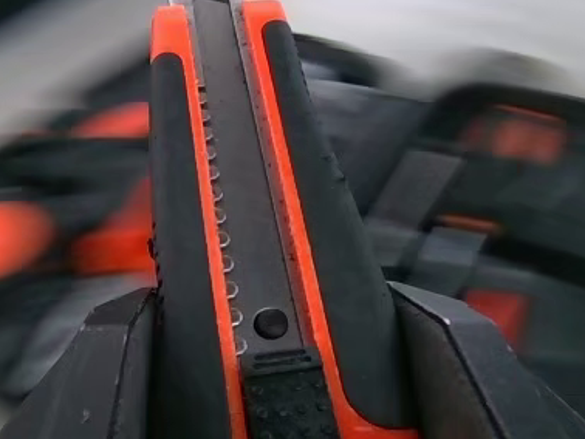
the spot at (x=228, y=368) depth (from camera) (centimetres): 8.5
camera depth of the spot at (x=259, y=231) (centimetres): 10.6
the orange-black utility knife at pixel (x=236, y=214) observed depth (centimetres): 10.9
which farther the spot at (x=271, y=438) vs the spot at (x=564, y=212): spot at (x=564, y=212)
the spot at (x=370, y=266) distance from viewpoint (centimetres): 9.9
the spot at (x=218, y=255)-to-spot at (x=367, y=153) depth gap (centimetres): 15.7
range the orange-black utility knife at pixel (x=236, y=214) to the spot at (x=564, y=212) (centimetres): 16.7
